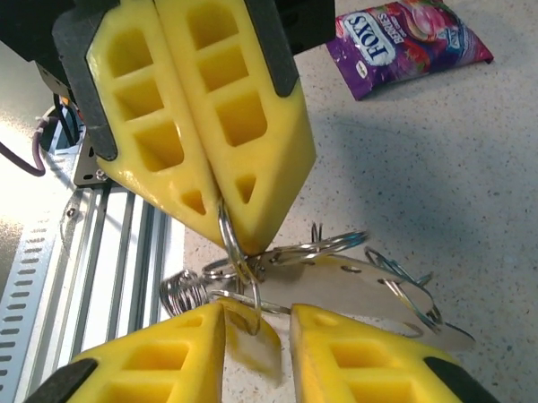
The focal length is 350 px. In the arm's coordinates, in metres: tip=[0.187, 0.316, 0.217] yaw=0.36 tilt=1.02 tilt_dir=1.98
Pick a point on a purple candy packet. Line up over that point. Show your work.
Purple candy packet: pixel (409, 38)
Going straight down, the gripper lands at: (281, 377)
Error right in the image ≈ 0.166 m
Error up in the image ≈ 0.342 m
Image right, in the arm's axes = (cos(yaw), sin(yaw)) = (cos(0.36), sin(0.36)) = (0.936, 0.352)
Image up, in the arm's axes = (-sin(yaw), cos(yaw)) = (-0.352, 0.936)
Move = error right × image right + error up × image up = 0.166 × (0.936, 0.352) + 0.342 × (-0.352, 0.936) = (0.035, 0.379) m
Target = tip + move = (0.187, 0.316) + (0.035, 0.379) = (0.222, 0.695) m
Distance to move = √(0.035² + 0.379²) = 0.381 m
Already lined up (within 0.02 m)? 0.381 ≥ 0.02, so no
